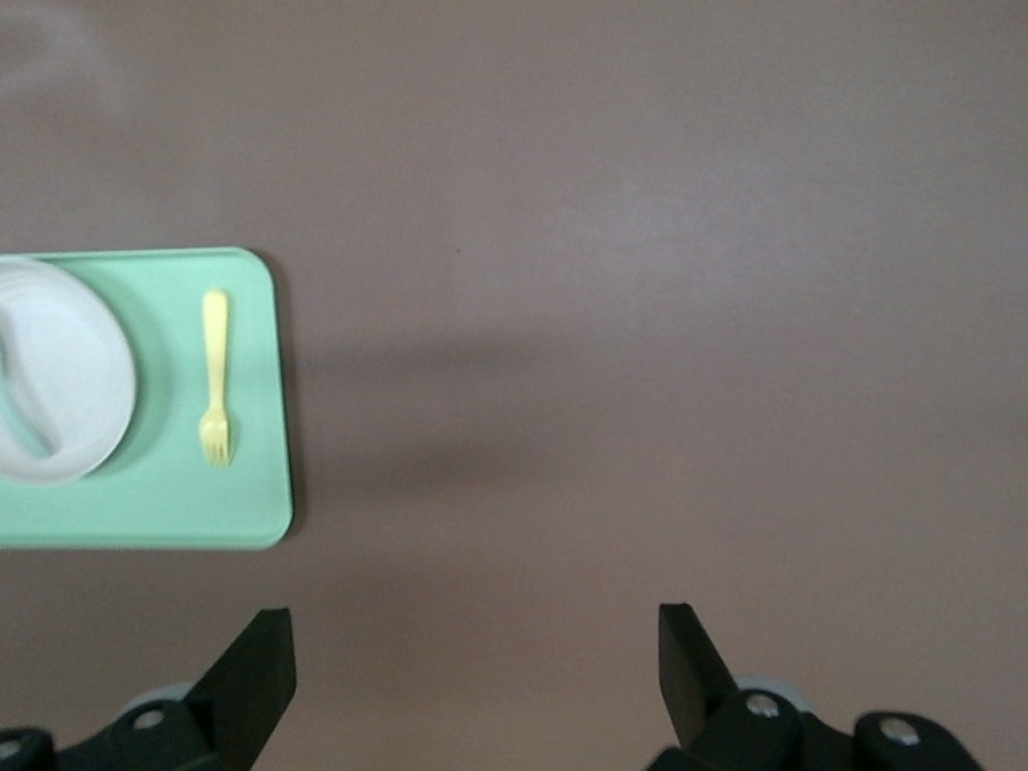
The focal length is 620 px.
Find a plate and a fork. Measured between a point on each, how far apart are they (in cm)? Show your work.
Plate: pixel (65, 392), depth ≈ 55.4 cm
Fork: pixel (216, 378), depth ≈ 54.2 cm
Gap across the image ≈ 14.4 cm
Depth gap = 55.4 - 54.2 = 1.2 cm
Distance = sqrt(gap across the image^2 + depth gap^2) = sqrt(14.4^2 + 1.2^2) = 14.4 cm
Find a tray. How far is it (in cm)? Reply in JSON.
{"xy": [193, 514], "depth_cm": 56.5}
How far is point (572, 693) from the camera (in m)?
0.568
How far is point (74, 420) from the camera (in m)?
0.559
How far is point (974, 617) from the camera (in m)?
0.529
